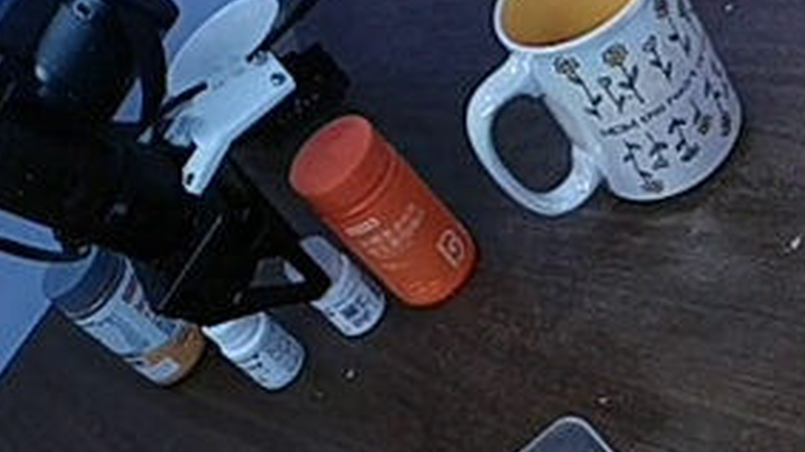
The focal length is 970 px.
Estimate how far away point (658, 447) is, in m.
0.369
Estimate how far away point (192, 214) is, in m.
0.459
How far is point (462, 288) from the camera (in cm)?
51.6
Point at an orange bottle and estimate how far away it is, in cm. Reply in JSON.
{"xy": [354, 180], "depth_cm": 47.2}
